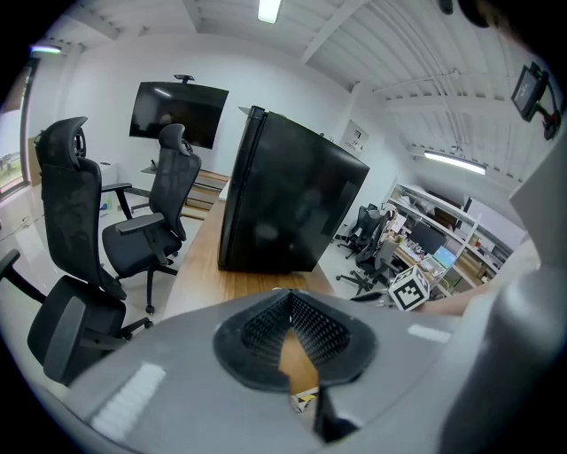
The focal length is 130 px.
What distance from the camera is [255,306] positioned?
0.251 feet

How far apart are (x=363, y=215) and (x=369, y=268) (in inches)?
44.96

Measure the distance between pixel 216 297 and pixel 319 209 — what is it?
0.40 metres

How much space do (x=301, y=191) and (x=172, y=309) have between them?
468 mm

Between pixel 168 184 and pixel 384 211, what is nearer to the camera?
pixel 168 184

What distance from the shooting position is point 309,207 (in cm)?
38.6

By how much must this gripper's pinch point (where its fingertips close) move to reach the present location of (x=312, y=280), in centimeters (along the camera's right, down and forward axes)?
(10.9, 18.9, 43.9)

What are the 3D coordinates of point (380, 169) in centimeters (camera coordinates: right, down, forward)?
(190.1, -110.1, 224.3)

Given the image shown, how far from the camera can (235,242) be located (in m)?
0.38

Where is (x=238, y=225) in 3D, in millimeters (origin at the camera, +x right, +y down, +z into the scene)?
(-128, 2, 359)

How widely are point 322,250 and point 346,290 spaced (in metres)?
1.51

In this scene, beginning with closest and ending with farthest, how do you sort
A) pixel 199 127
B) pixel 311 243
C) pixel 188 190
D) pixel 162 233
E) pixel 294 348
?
pixel 294 348 → pixel 311 243 → pixel 188 190 → pixel 162 233 → pixel 199 127

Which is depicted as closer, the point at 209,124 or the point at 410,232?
the point at 209,124

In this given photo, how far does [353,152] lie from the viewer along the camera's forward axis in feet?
6.24

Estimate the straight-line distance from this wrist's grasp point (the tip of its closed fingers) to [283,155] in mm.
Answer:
283

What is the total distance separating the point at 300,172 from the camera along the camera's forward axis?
1.065ft

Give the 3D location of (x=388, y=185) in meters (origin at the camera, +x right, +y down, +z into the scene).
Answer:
(2.321, -0.880, 2.524)

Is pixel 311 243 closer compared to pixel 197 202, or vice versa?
pixel 311 243

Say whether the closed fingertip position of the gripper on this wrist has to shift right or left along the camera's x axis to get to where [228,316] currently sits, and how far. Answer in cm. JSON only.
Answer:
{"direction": "left", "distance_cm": 3.9}

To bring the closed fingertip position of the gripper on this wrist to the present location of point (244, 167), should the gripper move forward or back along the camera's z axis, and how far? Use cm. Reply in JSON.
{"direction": "forward", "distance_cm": 17.7}

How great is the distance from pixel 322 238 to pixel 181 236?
916mm

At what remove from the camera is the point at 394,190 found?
2623 mm

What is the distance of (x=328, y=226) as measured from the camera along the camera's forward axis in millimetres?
446

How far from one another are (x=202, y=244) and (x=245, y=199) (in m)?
0.32

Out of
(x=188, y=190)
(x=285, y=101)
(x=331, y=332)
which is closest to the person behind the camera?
(x=331, y=332)

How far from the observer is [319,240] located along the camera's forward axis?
47.0cm

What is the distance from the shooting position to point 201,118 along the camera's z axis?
1119mm
